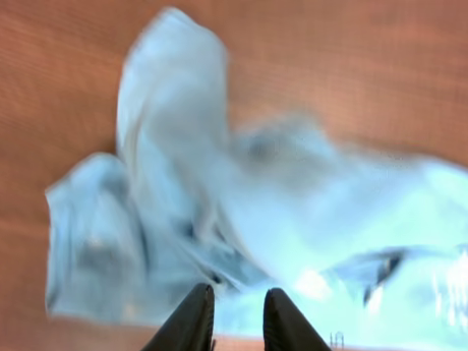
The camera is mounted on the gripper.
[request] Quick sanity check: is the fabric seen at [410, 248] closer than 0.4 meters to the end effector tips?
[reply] Yes
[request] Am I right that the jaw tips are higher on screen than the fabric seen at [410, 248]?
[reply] No
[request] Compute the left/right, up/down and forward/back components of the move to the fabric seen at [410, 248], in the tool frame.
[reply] Right 0.160 meters, down 0.119 meters and forward 0.182 meters
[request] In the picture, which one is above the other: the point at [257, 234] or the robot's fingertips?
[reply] The point at [257, 234]
